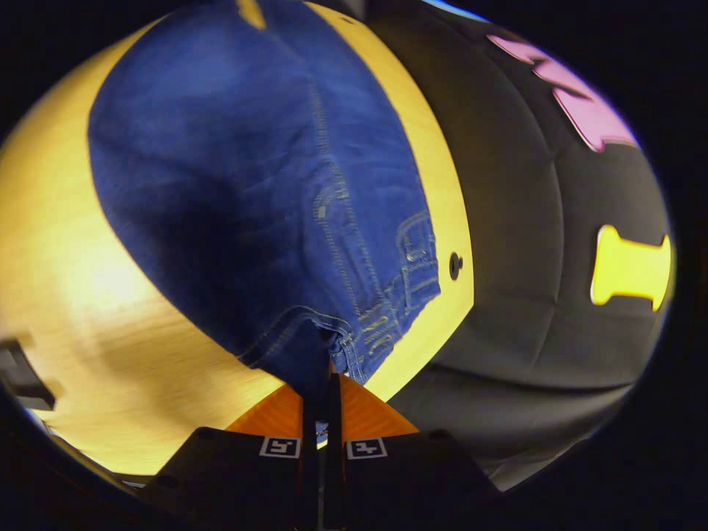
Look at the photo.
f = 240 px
Quick one: how much further out is point (493, 168) than point (306, 93)? (in inches) Roughly is fine. Leave out the unit. 9
What's the camera depth reading for point (317, 128)? (in inches) Roughly is fine. Leave out the unit. 6
distance camera point (414, 211)
(in inches) Roughly is fine. Leave out the unit. 11
What is the distance between the camera and point (473, 162)? (in inches) Roughly is fine. Leave out the unit. 16
Along the viewing direction, how far away is point (460, 143)? (in inches) Roughly is fine. Leave out the unit. 16
Guess how far point (402, 208) is from the lens. (in inches) Roughly is fine. Leave out the unit. 10
